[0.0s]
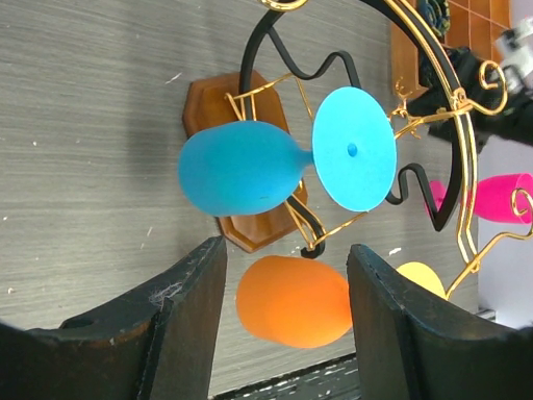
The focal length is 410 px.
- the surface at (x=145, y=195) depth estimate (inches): 18
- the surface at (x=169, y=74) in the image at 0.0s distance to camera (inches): 18
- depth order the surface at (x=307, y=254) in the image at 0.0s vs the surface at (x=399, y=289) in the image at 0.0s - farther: surface at (x=307, y=254) in the image at 0.0s
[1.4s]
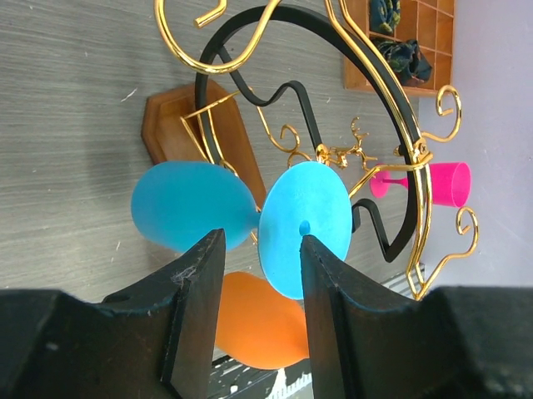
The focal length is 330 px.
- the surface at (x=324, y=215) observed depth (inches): 7
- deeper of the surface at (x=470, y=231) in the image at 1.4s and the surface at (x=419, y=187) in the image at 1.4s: surface at (x=470, y=231) in the image at 1.4s
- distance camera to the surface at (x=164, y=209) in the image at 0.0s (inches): 18
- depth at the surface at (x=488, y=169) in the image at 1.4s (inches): 29
